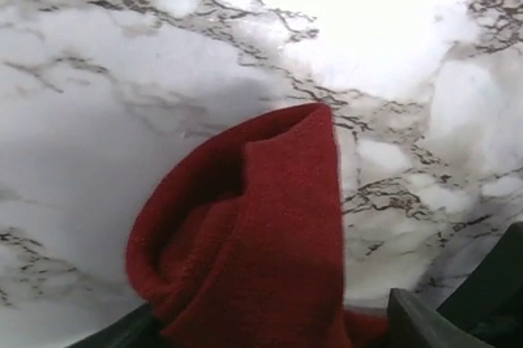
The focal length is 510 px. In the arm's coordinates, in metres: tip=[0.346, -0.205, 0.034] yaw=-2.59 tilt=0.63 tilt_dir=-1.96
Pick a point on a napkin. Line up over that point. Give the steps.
Napkin: at (260, 309)
Spot straight below the gripper: (286, 301)
Error right in the picture ≈ -0.015 m
Error up in the picture ≈ 0.013 m
Picture right, in the arm's axes = (cos(yaw), sin(yaw)) = (cos(-2.59), sin(-2.59)) = (-0.852, -0.524)
Picture up, in the arm's axes = (-sin(yaw), cos(yaw)) = (0.524, -0.852)
Move = error right * picture right + error up * picture up = -0.015 * (-0.852, -0.524) + 0.013 * (0.524, -0.852) = (0.020, -0.003) m
Goal = tip + move = (0.346, -0.205) + (0.020, -0.003) = (0.366, -0.208) m
Length of the move = sqrt(0.020^2 + (-0.003)^2) = 0.02022 m
Already lined up (within 0.02 m)? 0.02022 >= 0.02, so no
